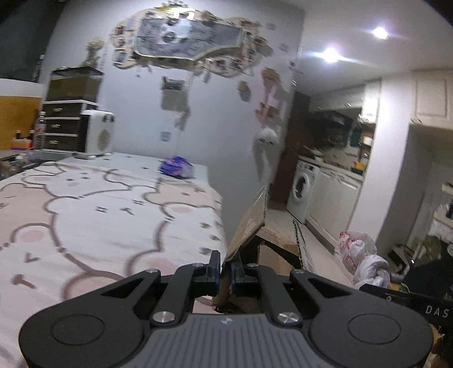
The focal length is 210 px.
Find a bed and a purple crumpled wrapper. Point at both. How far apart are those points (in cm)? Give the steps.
Bed: pixel (99, 212), depth ≈ 38.3 cm
Purple crumpled wrapper: pixel (177, 167), depth ≈ 78.1 cm
Gap across the image ≈ 17.9 cm
Depth gap = 78.1 − 38.3 = 39.8 cm
Total distance = √(gap across the image² + depth gap²) = √(17.9² + 39.8²) = 43.6 cm
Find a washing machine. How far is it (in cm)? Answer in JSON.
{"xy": [303, 190], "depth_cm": 291.1}
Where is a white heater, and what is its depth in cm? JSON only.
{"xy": [97, 134], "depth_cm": 82.5}
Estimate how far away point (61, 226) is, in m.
0.291
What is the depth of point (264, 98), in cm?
110.3
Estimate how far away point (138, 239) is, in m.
0.329
